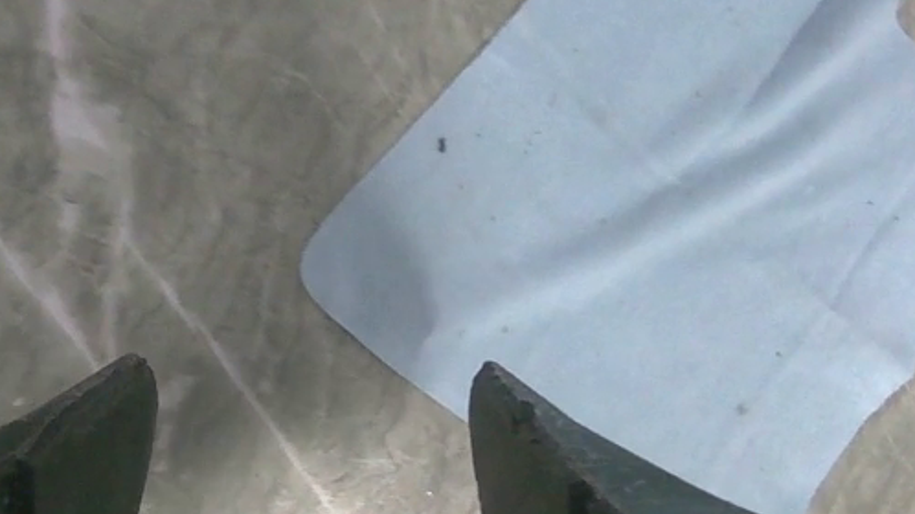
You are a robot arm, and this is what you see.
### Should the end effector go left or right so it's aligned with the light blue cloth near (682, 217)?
right

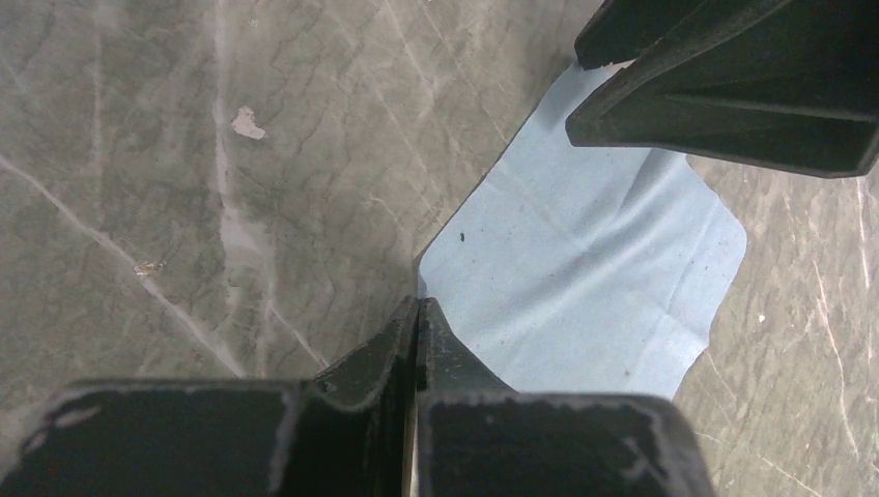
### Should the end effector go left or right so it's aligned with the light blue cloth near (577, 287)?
right

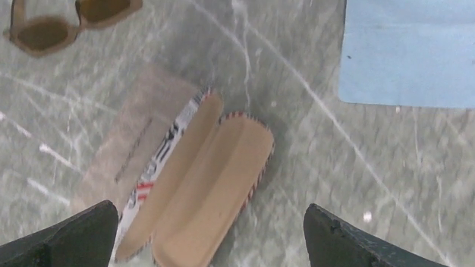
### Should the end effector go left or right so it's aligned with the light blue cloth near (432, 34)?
right

